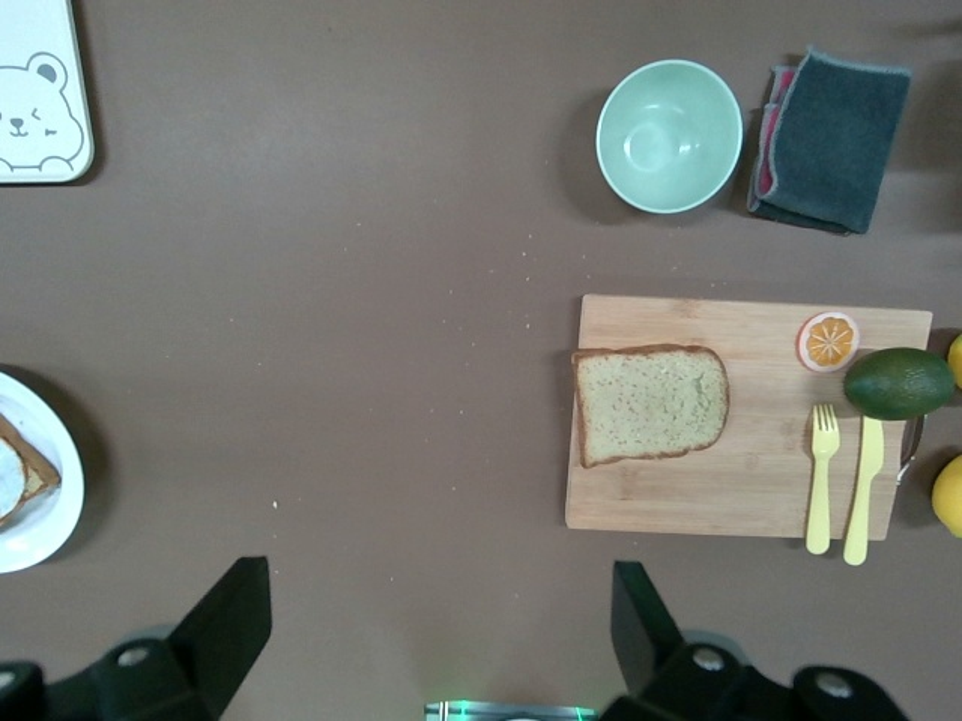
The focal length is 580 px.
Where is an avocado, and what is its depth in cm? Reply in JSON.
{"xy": [899, 382], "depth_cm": 49.6}
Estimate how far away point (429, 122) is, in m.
0.525
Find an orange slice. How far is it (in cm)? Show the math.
Pixel: (828, 341)
Endpoints: (795, 341), (859, 341)
Size in the image = 859 - 795 = 64 px
Physical size: about 5.9 cm
Depth = focal length * physical size / size in the image = 580 * 5.9 / 64 = 53.5 cm
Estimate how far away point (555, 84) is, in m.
0.516
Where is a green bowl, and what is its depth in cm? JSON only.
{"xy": [669, 135], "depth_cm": 50.9}
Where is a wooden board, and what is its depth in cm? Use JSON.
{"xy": [747, 416], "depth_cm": 56.3}
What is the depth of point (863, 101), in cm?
50.3
